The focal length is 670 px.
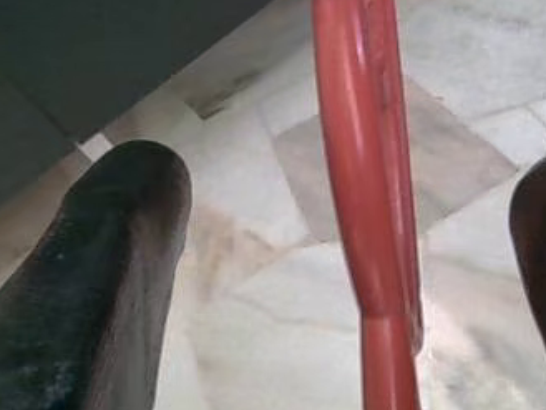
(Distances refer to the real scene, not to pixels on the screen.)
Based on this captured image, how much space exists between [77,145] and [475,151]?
48.5 centimetres

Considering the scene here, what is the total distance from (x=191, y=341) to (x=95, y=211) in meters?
0.775

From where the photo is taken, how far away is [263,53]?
995 mm

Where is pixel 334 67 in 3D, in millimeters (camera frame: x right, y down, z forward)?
(9, -19, 93)

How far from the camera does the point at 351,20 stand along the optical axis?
91 millimetres

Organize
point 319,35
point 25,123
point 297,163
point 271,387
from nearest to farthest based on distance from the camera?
point 319,35, point 25,123, point 271,387, point 297,163

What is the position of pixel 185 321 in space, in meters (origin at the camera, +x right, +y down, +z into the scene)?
(-0.107, 0.143, 0.843)

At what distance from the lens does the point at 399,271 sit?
0.300 feet

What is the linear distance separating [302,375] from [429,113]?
1.229 ft

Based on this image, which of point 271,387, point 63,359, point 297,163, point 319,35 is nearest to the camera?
point 63,359

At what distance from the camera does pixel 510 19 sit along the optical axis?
2.960 feet

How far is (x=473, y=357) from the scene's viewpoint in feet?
2.420

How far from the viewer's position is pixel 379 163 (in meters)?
0.091

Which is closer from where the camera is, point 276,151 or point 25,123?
point 25,123

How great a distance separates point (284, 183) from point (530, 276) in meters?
0.794

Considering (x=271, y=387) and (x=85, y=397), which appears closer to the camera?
(x=85, y=397)

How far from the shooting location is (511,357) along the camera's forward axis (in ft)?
2.383

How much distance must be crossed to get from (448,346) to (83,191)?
71.9cm

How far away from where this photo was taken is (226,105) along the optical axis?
970 millimetres

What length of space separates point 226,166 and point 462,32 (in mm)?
382

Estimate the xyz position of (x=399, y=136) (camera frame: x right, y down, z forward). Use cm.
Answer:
(1.9, -1.0, 10.1)

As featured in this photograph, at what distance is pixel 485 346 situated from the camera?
2.425 ft

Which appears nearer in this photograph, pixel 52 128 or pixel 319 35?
pixel 319 35
